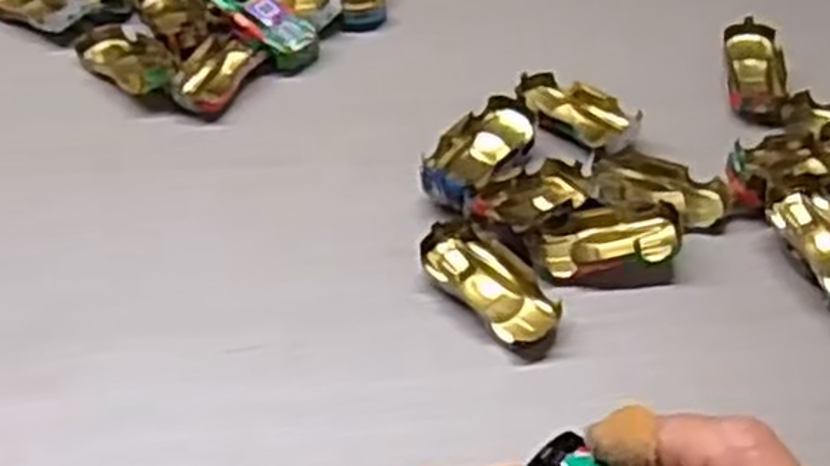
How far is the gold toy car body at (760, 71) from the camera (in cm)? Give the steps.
Edges: (749, 16), (763, 125)
True size ≈ 5.5 cm
Size in pixels = √((763 - 749)² + (125 - 16)²) = 110 px
Focal length ≈ 1050 px
Distance from the camera = focal length · true size / size in pixels = 1050 · 5.5 / 110 = 52.5 cm
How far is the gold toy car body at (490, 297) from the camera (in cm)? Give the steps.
Edges: (429, 230), (554, 342)
True size ≈ 6.8 cm
Size in pixels = √((554 - 429)² + (342 - 230)²) = 168 px
Distance from the camera = focal length · true size / size in pixels = 1050 · 6.8 / 168 = 42.5 cm
